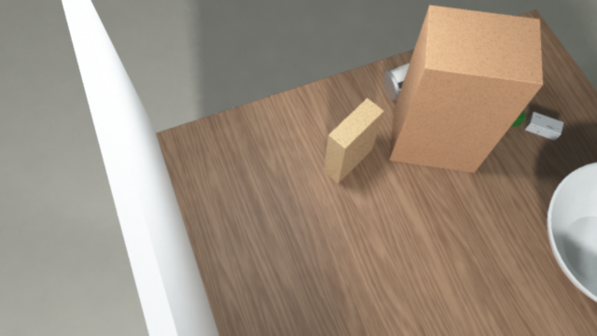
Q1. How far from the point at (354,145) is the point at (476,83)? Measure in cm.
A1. 19.3 cm

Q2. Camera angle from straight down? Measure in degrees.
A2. 25 degrees

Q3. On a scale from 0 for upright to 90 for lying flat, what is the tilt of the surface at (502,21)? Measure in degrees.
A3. 90 degrees

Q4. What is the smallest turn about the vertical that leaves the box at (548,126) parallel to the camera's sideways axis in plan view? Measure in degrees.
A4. 23 degrees

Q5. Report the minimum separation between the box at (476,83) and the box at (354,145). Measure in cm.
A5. 3.0 cm

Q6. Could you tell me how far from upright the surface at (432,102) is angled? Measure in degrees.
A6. 0 degrees

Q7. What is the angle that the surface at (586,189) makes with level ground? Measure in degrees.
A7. 54 degrees

